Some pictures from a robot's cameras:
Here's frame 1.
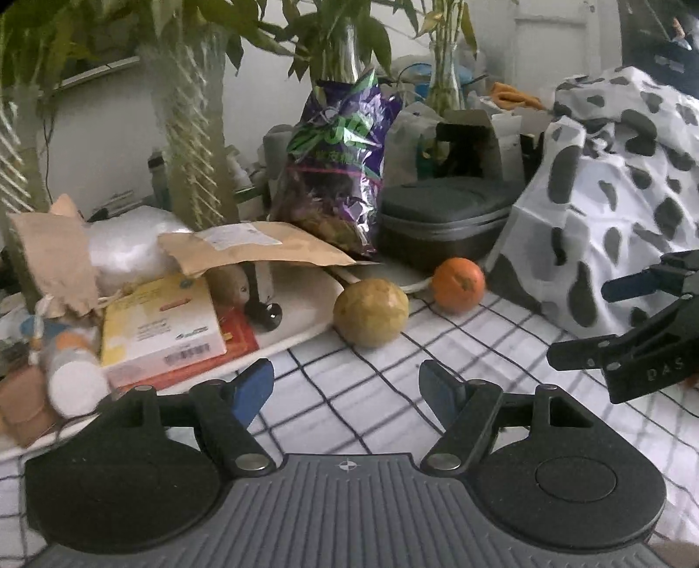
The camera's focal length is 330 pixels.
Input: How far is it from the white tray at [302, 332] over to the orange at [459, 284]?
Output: ~14 cm.
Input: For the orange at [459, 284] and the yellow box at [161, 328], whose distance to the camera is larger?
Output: The orange.
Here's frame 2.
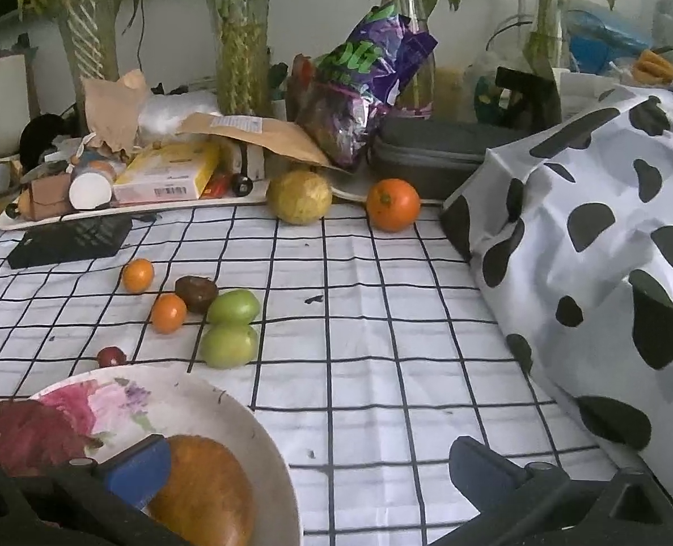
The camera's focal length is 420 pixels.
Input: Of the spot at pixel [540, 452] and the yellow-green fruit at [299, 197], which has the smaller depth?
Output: The spot at pixel [540, 452].
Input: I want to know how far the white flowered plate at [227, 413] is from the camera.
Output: ~21 cm.
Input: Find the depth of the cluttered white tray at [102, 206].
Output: ~44 cm.
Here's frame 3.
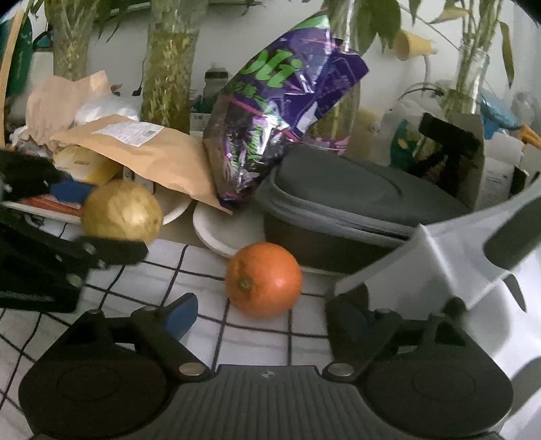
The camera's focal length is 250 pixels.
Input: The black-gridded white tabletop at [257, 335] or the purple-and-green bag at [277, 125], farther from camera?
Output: The purple-and-green bag.
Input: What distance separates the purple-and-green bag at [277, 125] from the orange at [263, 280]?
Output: ~15 cm.
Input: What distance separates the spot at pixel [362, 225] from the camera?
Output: ~16 cm.
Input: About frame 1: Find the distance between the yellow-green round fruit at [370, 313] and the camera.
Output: ~24 cm.
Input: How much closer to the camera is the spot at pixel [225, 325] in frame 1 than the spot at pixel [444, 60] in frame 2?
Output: 69 cm.
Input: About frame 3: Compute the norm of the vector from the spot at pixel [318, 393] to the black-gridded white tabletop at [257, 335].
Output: ~12 cm.
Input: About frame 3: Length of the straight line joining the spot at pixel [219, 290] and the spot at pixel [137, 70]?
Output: ~92 cm.
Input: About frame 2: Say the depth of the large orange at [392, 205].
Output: ~39 cm.
